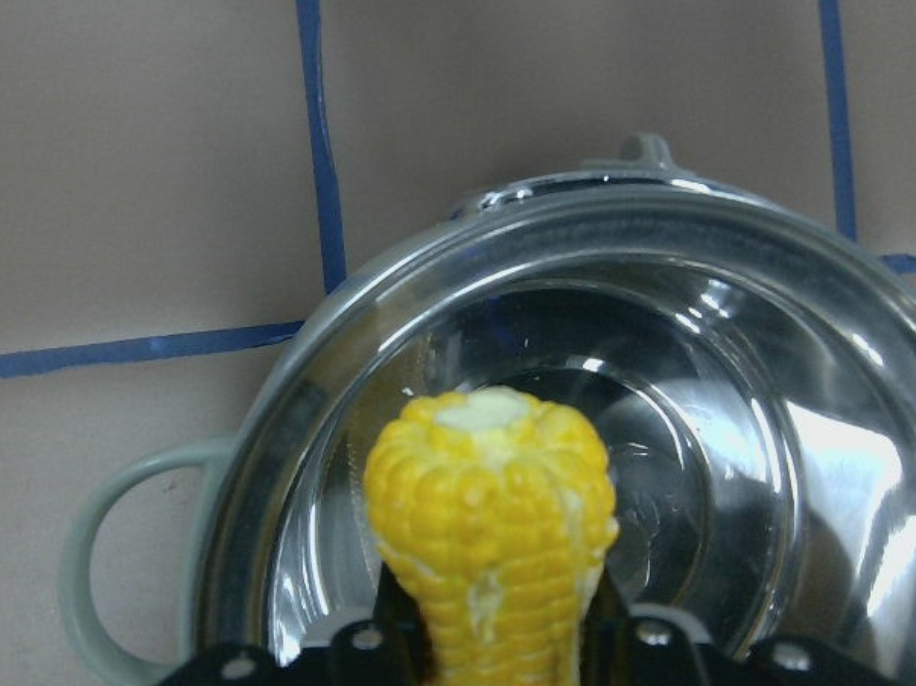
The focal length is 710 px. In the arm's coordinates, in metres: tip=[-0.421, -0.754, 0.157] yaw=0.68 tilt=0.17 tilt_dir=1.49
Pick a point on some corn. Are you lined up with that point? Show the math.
Corn: pixel (490, 520)
Spot straight below the gripper: (487, 576)
Error right in the picture ~ -0.005 m
Error up in the picture ~ 0.022 m
Picture right, in the arm's axes = (cos(yaw), sin(yaw)) = (cos(0.68), sin(0.68)) = (0.778, 0.629)
Picture up, in the arm's axes = (-sin(yaw), cos(yaw)) = (-0.629, 0.778)
Move = error right * picture right + error up * picture up = -0.005 * (0.778, 0.629) + 0.022 * (-0.629, 0.778) = (-0.018, 0.014) m
Target = tip + move = (-0.421, -0.754) + (-0.018, 0.014) = (-0.439, -0.740) m
Length of the move = sqrt((-0.018)**2 + 0.014**2) = 0.023 m
Lined up (within 0.02 m)? 0.023 >= 0.02, so no
